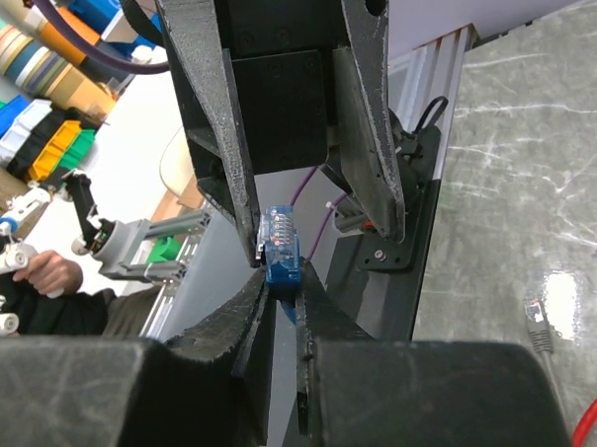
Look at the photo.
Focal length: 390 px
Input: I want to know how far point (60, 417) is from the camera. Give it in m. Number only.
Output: 0.030
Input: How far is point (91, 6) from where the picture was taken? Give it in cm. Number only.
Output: 236.5
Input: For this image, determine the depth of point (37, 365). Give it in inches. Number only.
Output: 1.3
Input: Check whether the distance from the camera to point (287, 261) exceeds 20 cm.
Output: no
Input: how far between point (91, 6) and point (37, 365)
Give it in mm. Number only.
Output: 2977
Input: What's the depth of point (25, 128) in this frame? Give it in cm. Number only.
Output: 181.3
